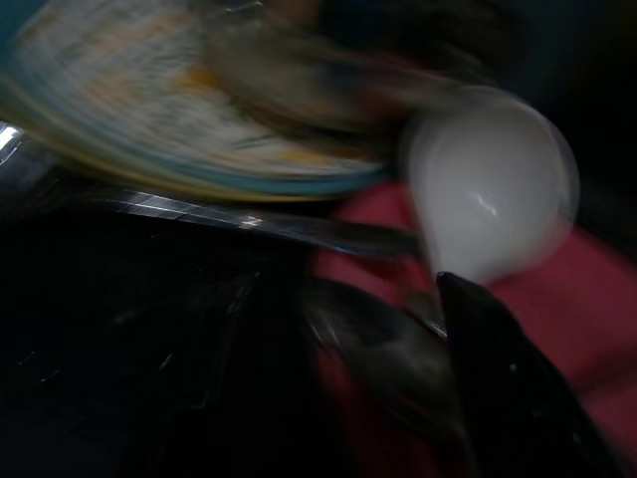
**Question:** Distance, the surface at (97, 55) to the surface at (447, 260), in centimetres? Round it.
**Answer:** 19 centimetres

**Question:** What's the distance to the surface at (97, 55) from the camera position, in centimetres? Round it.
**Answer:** 19 centimetres

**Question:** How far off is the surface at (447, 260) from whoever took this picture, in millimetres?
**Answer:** 174 millimetres

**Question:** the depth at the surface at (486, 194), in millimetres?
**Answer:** 180 millimetres

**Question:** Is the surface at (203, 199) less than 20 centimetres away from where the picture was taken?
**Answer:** yes

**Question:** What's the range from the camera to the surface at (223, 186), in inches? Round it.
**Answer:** 6 inches

